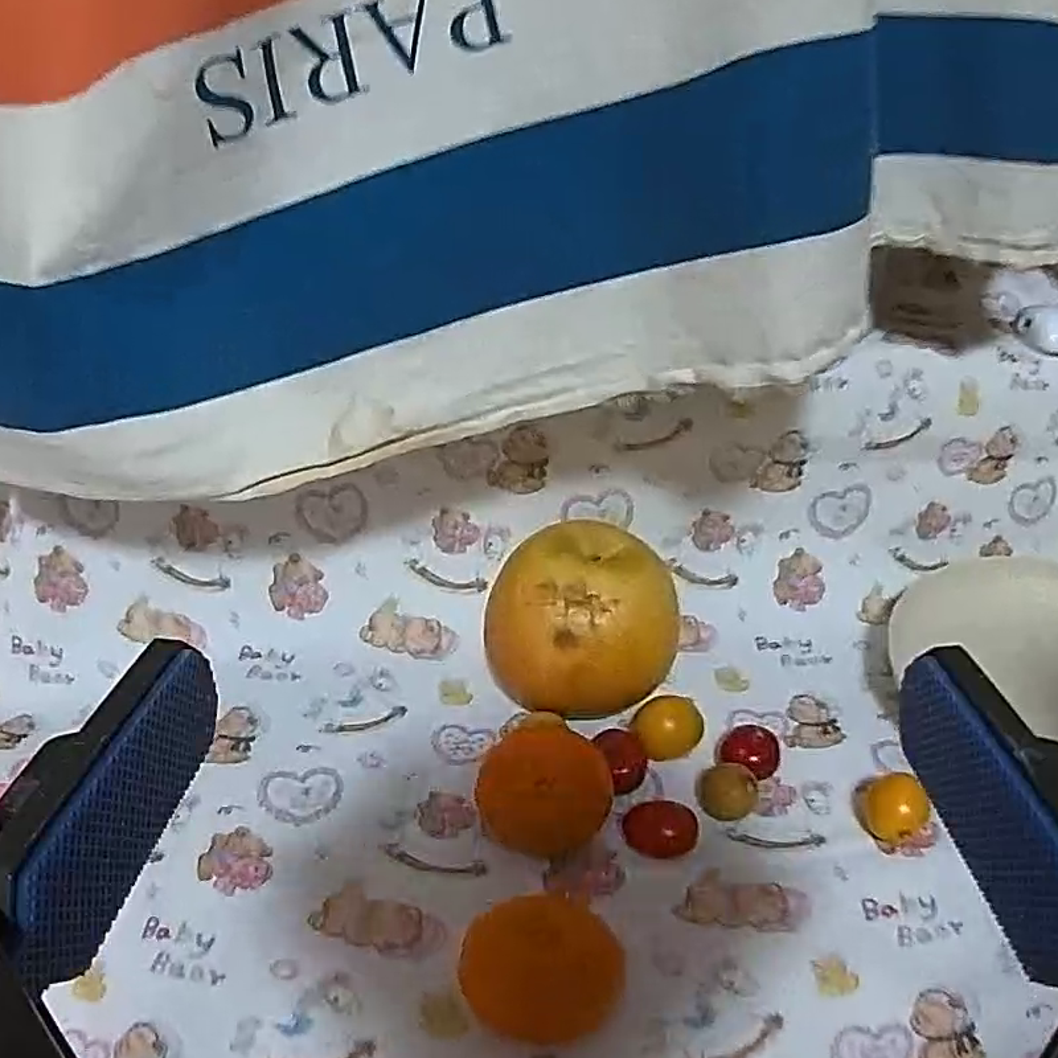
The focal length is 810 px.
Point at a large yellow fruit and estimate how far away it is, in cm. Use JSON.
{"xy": [581, 624], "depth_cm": 32.0}
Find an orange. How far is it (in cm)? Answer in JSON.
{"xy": [544, 964], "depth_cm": 19.6}
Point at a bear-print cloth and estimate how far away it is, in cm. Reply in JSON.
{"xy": [823, 1030], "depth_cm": 19.8}
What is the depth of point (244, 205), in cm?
29.0
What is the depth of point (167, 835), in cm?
26.9
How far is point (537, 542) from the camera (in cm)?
34.8
